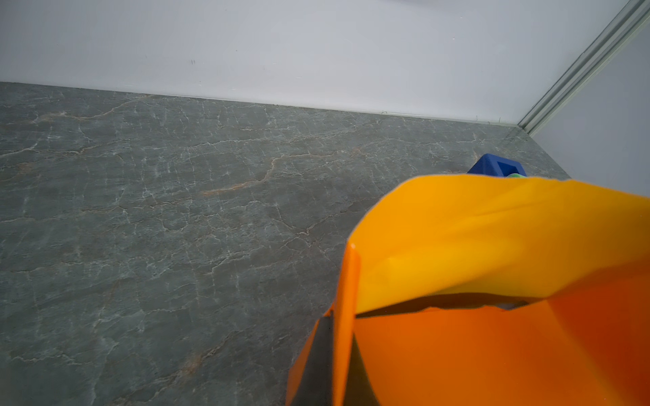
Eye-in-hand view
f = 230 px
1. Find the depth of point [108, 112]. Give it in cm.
roughly 32.5 cm
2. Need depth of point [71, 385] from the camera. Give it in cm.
roughly 16.6 cm
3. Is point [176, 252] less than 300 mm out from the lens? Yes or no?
yes
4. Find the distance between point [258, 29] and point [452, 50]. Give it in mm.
roughly 359 mm
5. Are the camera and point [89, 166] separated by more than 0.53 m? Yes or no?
no
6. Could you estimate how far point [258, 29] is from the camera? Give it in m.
roughly 0.358 m
